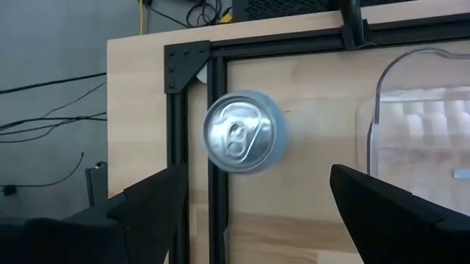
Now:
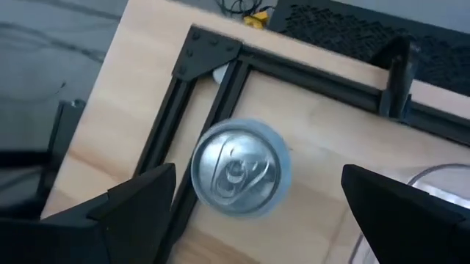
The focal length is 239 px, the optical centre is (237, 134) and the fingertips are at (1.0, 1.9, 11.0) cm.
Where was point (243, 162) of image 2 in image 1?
[240, 123]
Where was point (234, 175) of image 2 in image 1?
[238, 135]
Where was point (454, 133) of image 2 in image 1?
[416, 35]
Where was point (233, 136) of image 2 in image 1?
[225, 107]
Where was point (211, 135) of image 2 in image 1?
[209, 114]
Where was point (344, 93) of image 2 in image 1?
[311, 44]
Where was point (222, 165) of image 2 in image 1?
[226, 133]
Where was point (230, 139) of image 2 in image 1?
[225, 111]
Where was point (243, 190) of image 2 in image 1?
[249, 145]
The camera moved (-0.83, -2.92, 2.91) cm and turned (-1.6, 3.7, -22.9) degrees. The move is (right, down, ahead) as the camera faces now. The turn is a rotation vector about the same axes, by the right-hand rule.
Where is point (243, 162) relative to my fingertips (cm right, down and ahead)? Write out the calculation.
In image 1: (240, 123)
Lens distortion: small
Without the rotation = (240, 123) rotated by (1.6, -3.7, 22.9) degrees = (230, 115)
Shift in y = 115 - 162 = -47 px
Pixels from centre = 115 - 134 = -19 px
Depth = (focal length * move down - pixels from centre * move ahead) / shift = (239 * (-2.92) - (-19) * 2.91) / (-47) = (-697.88 - (-55.29)) / (-47) = -642.59 / (-47) = 13.7 cm
Right of the camera = (x - centre x) * depth / focal length = (243 - 237) * 13.7 / 239 = 0.3 cm
Down from the camera = (y - centre y) * depth / focal length = (162 - 134) * 13.7 / 239 = 1.6 cm
From the fingertips = (right, down, depth) - fingertips = (0.3, 1.6, 13.7) - (1.0, 1.9, 11.0) = (-0.7, -0.3, 2.7) cm
Would closing now pinch that exact spot? no
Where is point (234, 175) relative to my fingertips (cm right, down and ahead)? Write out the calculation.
In image 1: (238, 135)
Lens distortion: small
Without the rotation = (238, 135) rotated by (1.6, -3.7, 22.9) degrees = (224, 126)
Shift in y = 126 - 175 = -49 px
Pixels from centre = 126 - 134 = -8 px
Depth = (focal length * move down - pixels from centre * move ahead) / shift = (239 * (-2.92) - (-8) * 2.91) / (-49) = (-697.88 - (-23.28)) / (-49) = -674.6 / (-49) = 13.8 cm
Right of the camera = (x - centre x) * depth / focal length = (234 - 237) * 13.8 / 239 = -0.2 cm
Down from the camera = (y - centre y) * depth / focal length = (175 - 134) * 13.8 / 239 = 2.4 cm
From the fingertips = (right, down, depth) - fingertips = (-0.2, 2.4, 13.8) - (1.0, 1.9, 11.0) = (-1.2, 0.5, 2.8) cm
Would closing now pinch that exact spot? no
